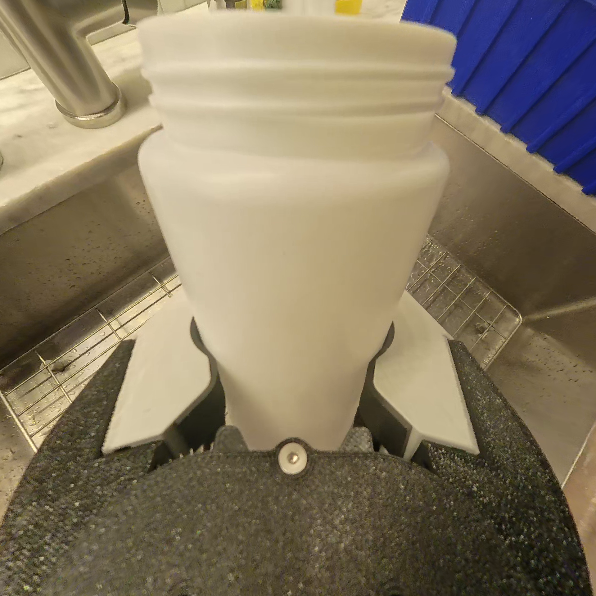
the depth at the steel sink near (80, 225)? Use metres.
Maybe 0.240 metres.

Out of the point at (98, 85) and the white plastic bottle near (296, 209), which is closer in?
Should be the white plastic bottle near (296, 209).

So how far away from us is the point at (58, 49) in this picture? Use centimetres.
Roughly 17.0 centimetres from the viewpoint.

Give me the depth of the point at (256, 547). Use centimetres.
4.1 centimetres, roughly.

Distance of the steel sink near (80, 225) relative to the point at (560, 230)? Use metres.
Best guess: 0.493 metres.

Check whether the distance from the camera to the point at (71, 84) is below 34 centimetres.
Yes.

